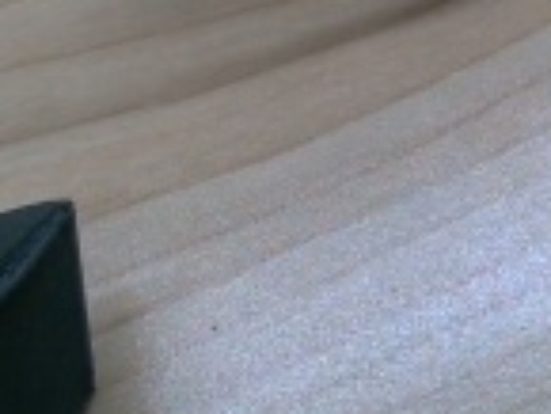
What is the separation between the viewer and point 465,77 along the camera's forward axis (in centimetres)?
11.8

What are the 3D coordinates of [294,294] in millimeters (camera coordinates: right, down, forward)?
(3, 11, 107)

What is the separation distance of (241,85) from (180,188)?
0.060ft

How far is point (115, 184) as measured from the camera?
11.7 centimetres

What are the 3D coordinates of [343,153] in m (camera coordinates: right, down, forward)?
(0.010, -0.007, 0.115)

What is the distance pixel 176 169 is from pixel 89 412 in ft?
0.111

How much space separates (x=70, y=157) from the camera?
0.120m

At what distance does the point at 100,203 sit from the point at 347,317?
37 mm

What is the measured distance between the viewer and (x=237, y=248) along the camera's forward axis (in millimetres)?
110

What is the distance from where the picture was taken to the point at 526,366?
99mm

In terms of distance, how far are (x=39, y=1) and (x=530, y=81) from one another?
76 mm

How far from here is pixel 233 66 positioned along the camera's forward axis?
124 mm

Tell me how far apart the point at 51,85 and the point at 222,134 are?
0.090 ft

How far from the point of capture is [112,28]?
0.129m

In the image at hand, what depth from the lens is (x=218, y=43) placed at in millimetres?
126

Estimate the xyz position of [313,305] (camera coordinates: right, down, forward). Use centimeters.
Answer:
(0.5, 1.3, 10.6)

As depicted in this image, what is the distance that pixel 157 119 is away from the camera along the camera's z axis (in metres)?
0.121

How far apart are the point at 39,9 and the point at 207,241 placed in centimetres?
4.9
